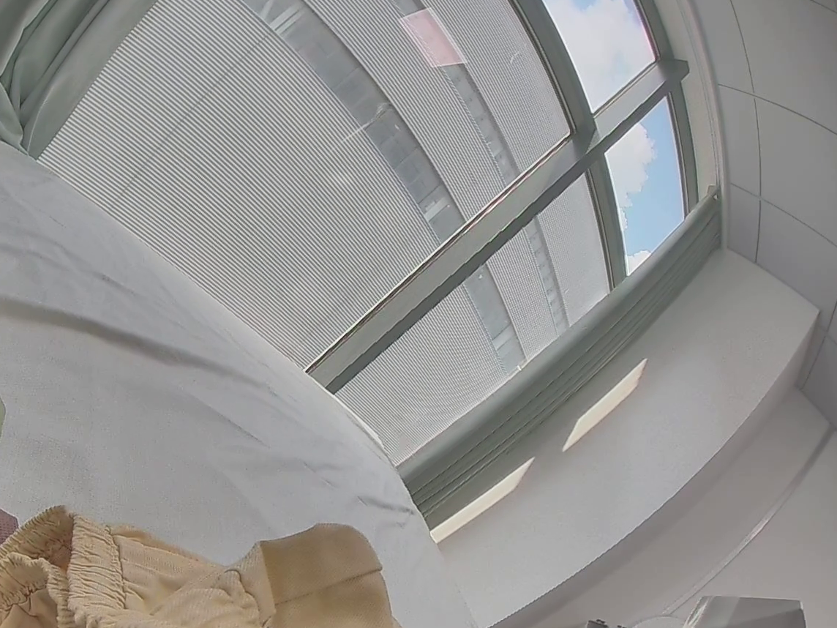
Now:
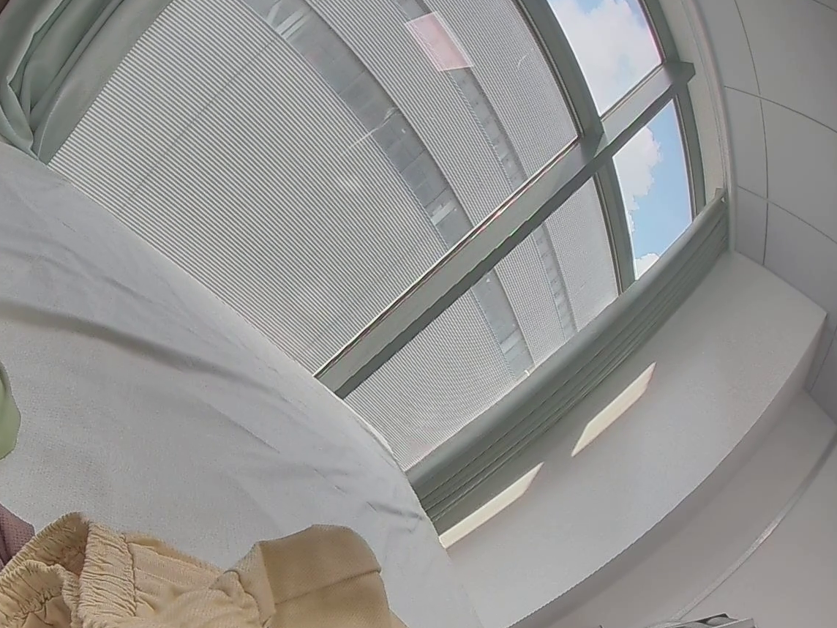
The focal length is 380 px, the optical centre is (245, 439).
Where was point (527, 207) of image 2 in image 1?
[518, 203]
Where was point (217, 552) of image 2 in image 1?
[204, 544]
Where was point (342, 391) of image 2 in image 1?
[333, 386]
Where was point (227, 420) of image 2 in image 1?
[215, 414]
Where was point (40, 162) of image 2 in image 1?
[29, 157]
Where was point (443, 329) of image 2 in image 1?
[434, 324]
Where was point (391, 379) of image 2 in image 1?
[382, 374]
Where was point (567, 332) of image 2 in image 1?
[559, 328]
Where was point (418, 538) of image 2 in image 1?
[408, 532]
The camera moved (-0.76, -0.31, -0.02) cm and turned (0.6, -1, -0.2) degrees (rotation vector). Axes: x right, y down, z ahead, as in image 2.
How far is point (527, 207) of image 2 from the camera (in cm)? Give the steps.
Same point in image 1: (518, 203)
Lens distortion: too large to triangulate
Depth by eye ≈ 111.7 cm
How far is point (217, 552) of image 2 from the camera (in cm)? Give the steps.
Same point in image 1: (204, 544)
Lens distortion: small
Corrected for the turn = (204, 544) rotated by (-0.6, 1, 0.2) degrees = (210, 548)
Disparity in x = 210 − 217 = -7 px, too small to triangulate
Depth by eye ≈ 39.0 cm
